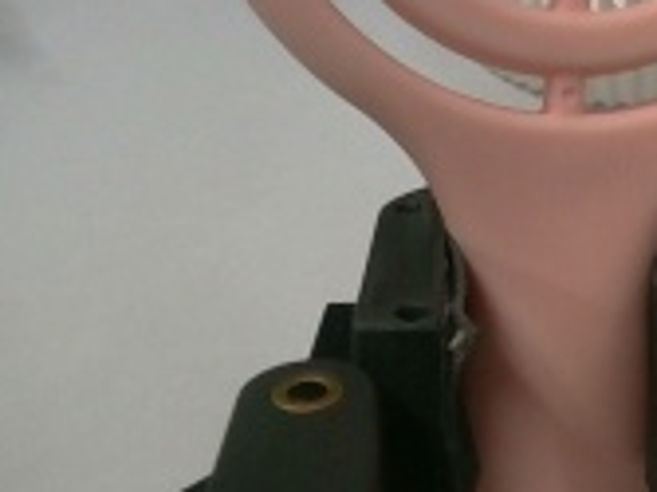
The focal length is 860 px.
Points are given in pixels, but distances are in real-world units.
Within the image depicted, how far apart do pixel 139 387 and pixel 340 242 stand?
7.1 cm

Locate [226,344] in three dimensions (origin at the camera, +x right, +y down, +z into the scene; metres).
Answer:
(-0.027, 0.027, 0.246)

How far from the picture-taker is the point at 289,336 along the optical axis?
242mm

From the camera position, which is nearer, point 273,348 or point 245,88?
point 273,348

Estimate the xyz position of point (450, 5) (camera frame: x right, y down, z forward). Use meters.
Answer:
(0.010, -0.019, 0.067)

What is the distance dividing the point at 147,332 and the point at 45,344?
0.031 metres

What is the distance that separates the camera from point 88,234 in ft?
0.973

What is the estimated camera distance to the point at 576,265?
0.234 feet

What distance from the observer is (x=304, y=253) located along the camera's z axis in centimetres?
26.5

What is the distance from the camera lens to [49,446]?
236 millimetres

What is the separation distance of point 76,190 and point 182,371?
0.341ft

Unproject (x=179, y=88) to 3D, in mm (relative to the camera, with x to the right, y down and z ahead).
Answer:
(-58, -63, 353)

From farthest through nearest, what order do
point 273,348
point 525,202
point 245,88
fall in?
1. point 245,88
2. point 273,348
3. point 525,202

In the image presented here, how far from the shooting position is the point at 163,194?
11.92 inches

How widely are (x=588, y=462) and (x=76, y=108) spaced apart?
314 millimetres

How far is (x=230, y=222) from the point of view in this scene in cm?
28.4

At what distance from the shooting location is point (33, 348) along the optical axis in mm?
264

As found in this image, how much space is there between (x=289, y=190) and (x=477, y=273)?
0.216 m

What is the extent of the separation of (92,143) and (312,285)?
128 mm

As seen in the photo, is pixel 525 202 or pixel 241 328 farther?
pixel 241 328

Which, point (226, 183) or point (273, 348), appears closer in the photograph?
point (273, 348)

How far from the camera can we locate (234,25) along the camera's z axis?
38.2cm

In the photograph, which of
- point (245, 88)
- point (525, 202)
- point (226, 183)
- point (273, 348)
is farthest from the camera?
point (245, 88)
